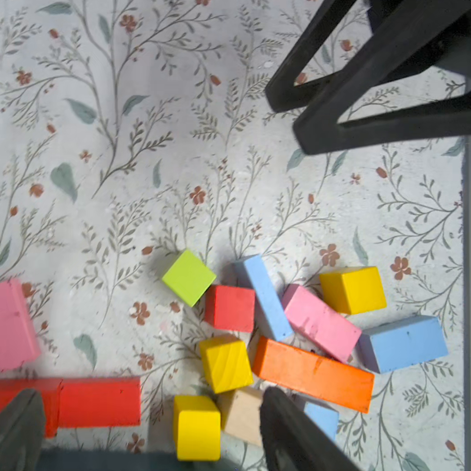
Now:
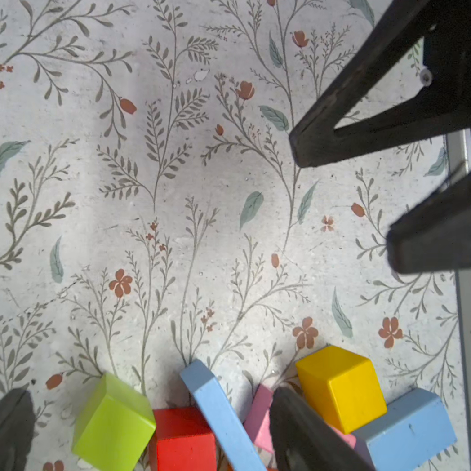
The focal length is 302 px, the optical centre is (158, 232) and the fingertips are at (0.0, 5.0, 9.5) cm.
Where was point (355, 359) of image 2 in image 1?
[365, 267]
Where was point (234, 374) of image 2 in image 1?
[271, 272]
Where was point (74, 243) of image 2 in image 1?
[170, 164]
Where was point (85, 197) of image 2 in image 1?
[180, 135]
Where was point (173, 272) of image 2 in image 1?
[234, 194]
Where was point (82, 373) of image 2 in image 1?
[165, 249]
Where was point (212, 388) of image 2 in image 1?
[256, 265]
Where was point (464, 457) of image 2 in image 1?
[459, 380]
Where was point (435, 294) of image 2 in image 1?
[443, 247]
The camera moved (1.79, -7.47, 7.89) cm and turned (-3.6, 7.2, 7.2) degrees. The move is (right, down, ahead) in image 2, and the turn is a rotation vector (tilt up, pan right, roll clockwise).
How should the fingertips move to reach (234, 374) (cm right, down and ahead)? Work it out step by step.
Match in image 1: (271, 272)
Lens distortion: small
With the camera's turn undone = (271, 272) rotated by (3.6, -7.2, -7.2) degrees = (232, 240)
Disparity in y = 240 − 374 = -134 px
Pixels from centre = 240 − 232 = 8 px
Depth = (focal length × move down − pixels from centre × move ahead) / disparity = (302 × (-7.47) − 8 × 7.89) / (-134) = (-2255.94 − 63.12) / (-134) = -2319.06 / (-134) = 17.3 cm
Right of the camera ≈ 4.4 cm
Down from the camera ≈ 7.6 cm
Offset = (right, down, depth) − fingertips = (4.4, 7.6, 17.3) − (0.0, 5.0, 9.5) = (4.4, 2.6, 7.8) cm
Between the fingers? no
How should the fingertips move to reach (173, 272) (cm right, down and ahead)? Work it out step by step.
Match in image 1: (234, 194)
Lens distortion: small
With the camera's turn undone = (234, 194) rotated by (3.6, -7.2, -7.2) degrees = (189, 169)
Disparity in y = 169 − 272 = -103 px
Pixels from centre = 169 − 232 = -63 px
Depth = (focal length × move down − pixels from centre × move ahead) / disparity = (302 × (-7.47) − (-63) × 7.89) / (-103) = (-2255.94 − (-497.07)) / (-103) = -1758.87 / (-103) = 17.1 cm
Right of the camera ≈ 0.9 cm
Down from the camera ≈ 2.1 cm
Offset = (right, down, depth) − fingertips = (0.9, 2.1, 17.1) − (0.0, 5.0, 9.5) = (0.9, -2.9, 7.6) cm
Between the fingers? no
